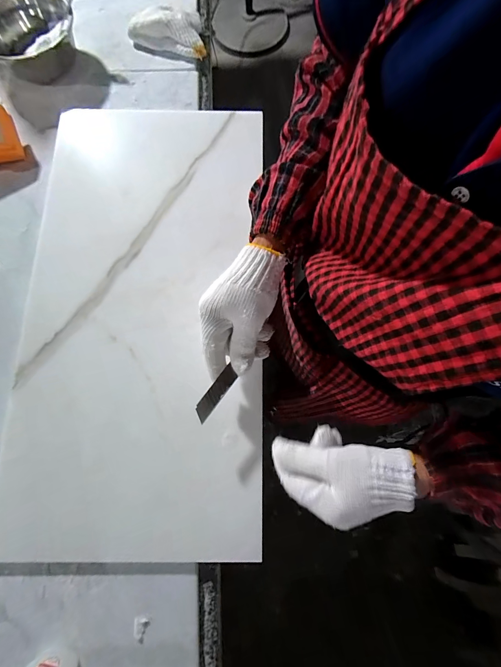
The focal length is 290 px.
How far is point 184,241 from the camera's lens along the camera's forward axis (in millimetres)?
413

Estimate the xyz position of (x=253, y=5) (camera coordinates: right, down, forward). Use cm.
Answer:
(2.6, -167.6, 161.2)

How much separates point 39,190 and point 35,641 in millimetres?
555

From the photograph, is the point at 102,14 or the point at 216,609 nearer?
the point at 216,609

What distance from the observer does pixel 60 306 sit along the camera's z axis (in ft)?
1.294

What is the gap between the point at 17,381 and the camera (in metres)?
0.367

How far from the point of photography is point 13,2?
19.66 inches

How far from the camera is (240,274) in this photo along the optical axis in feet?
0.947

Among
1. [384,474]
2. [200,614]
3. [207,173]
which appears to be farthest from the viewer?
[207,173]

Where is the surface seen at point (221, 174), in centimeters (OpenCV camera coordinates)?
(-3.9, -22.6, 44.1)

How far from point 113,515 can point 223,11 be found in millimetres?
2315

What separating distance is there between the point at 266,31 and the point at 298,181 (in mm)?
1918

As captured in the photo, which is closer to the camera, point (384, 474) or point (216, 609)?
point (384, 474)

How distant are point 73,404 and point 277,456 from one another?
24.9 centimetres

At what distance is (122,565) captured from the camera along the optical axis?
1.029 ft

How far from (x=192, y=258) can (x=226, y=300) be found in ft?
0.492

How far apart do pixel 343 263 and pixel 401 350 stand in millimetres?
103

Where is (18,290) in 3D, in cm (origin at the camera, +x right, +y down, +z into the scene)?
(-30.3, -5.3, 40.5)

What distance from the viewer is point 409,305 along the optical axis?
0.180 metres

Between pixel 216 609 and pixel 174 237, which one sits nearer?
pixel 216 609

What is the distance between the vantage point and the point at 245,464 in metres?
0.332

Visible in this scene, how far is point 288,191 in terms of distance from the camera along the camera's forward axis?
293 mm

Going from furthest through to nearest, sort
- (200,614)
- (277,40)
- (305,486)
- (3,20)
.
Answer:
(277,40), (3,20), (200,614), (305,486)
